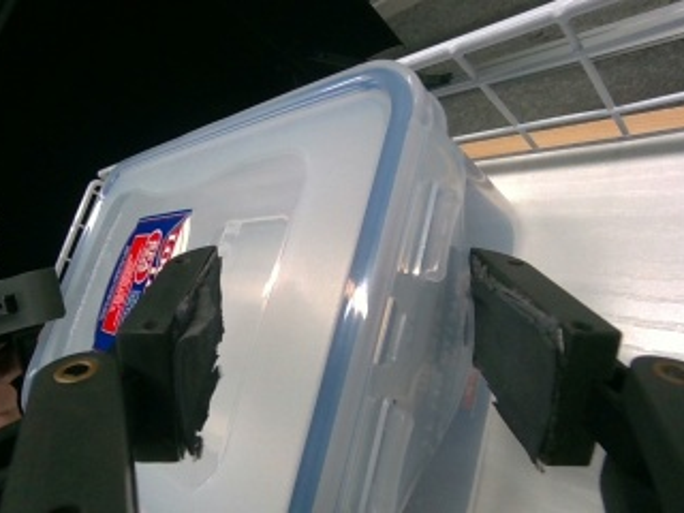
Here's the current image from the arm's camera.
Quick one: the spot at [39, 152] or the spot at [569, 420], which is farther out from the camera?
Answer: the spot at [39, 152]
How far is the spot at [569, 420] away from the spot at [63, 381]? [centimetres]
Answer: 7.9 cm
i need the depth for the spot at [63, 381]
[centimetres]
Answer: 6.3 cm
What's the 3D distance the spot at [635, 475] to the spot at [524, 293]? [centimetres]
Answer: 3.2 cm
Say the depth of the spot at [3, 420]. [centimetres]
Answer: 26.0 cm
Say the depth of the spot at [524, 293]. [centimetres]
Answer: 8.8 cm
